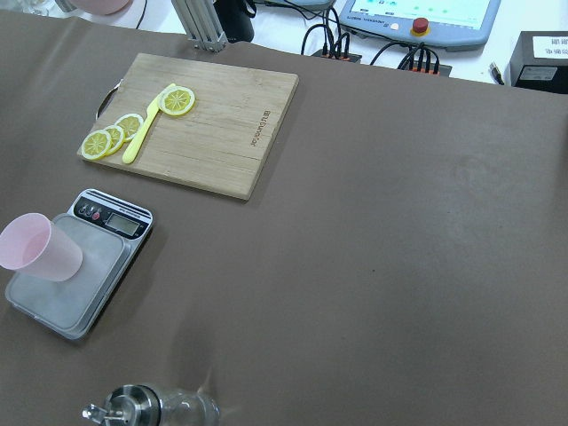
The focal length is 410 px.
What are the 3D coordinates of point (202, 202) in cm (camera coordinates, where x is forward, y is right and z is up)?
(63.1, -12.7, 1.4)

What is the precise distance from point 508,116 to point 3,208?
0.826 m

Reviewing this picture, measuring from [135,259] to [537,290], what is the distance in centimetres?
53.7

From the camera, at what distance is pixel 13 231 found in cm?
53.1

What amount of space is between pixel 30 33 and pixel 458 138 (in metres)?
0.931

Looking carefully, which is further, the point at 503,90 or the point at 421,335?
the point at 503,90

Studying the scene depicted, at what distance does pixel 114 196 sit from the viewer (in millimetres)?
642

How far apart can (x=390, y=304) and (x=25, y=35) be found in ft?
3.177

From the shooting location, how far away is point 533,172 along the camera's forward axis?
0.554m

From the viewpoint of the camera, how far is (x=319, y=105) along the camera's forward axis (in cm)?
67.3

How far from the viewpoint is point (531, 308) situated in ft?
1.576

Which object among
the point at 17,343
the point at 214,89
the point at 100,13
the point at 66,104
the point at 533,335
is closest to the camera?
the point at 533,335

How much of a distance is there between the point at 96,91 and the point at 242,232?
444 millimetres

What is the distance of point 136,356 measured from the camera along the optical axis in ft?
1.783

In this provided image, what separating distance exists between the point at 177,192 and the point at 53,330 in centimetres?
26.5

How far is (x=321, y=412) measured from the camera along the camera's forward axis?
0.473 m

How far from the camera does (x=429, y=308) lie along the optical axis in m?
0.502

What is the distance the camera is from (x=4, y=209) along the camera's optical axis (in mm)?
700

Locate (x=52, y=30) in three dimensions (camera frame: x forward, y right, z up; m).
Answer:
(0.906, -0.515, 0.402)

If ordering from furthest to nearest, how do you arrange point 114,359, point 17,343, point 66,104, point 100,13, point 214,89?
point 100,13, point 66,104, point 214,89, point 17,343, point 114,359

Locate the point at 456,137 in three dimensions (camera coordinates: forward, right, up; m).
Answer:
(0.600, 0.251, 0.109)

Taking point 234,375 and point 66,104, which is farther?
point 66,104

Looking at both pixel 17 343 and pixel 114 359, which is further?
pixel 17 343
